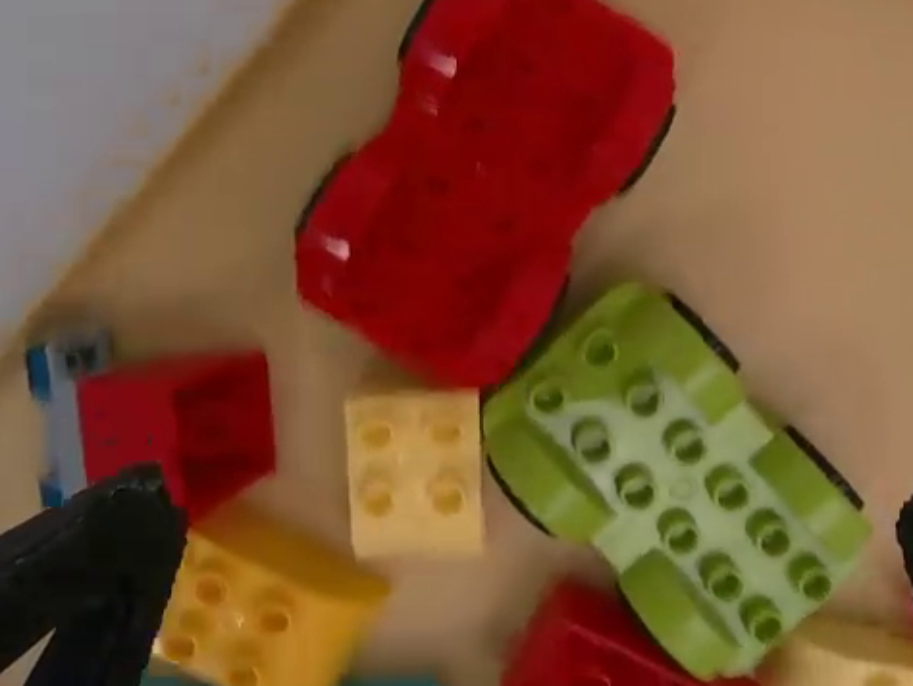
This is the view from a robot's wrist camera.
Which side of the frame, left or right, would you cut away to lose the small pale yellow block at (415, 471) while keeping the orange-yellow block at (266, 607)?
right

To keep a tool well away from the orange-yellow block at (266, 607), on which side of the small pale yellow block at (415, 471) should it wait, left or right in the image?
right

